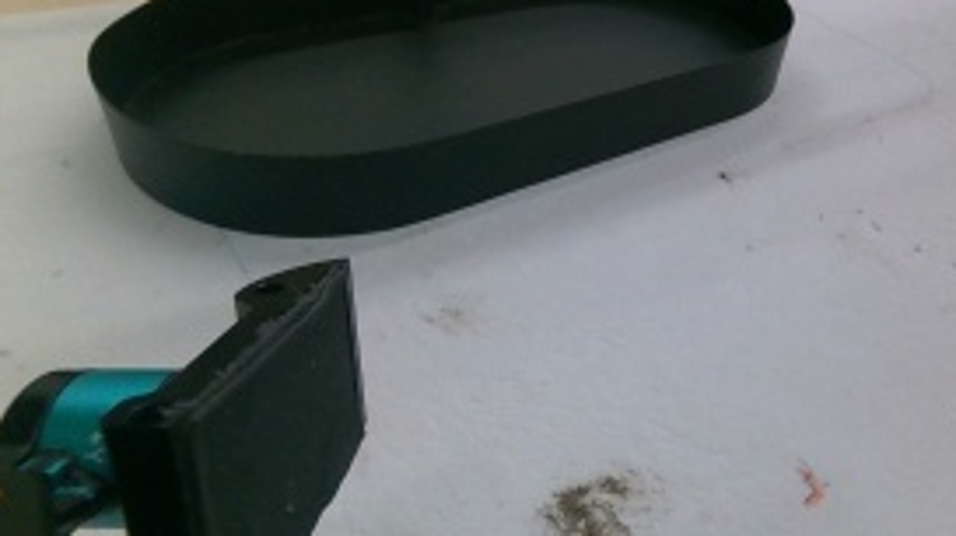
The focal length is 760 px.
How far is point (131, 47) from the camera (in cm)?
28.3
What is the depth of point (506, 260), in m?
0.242
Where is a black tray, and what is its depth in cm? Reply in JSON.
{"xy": [341, 96], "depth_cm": 30.7}
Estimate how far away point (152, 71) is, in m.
0.295
